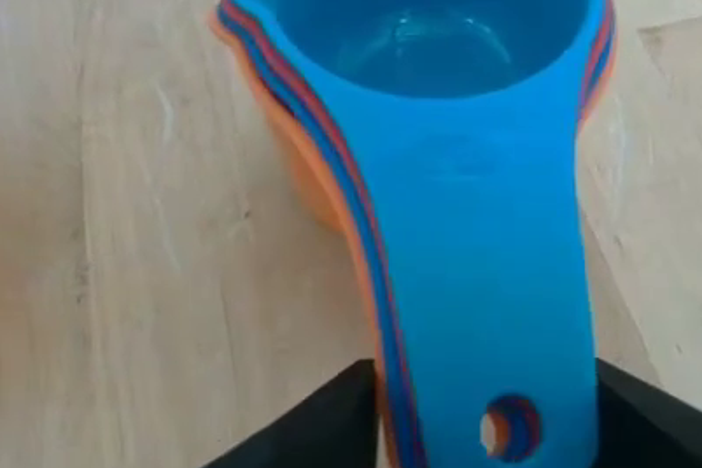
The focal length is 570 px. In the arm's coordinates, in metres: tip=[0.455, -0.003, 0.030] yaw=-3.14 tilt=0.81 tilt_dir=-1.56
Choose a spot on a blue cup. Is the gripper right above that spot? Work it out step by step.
Blue cup: at (442, 55)
Spot straight below the gripper: (473, 380)
Offset right in the picture ≈ -0.006 m
Offset up in the picture ≈ 0.073 m
Picture right, in the arm's axes = (cos(yaw), sin(yaw)) = (cos(-3.14), sin(-3.14)) = (-1.000, -0.002)
Picture up, in the arm's axes = (-sin(yaw), cos(yaw)) = (0.002, -1.000)
Move = offset right × picture right + offset up × picture up = -0.006 × (-1.000, -0.002) + 0.073 × (0.002, -1.000) = (0.006, -0.073) m
New position = tip + move = (0.455, -0.003) + (0.006, -0.073) = (0.461, -0.076) m
Length of the move = √(0.006² + (-0.073)²) = 0.073 m
Lined up (within 0.02 m)? 0.073 ≥ 0.02, so no
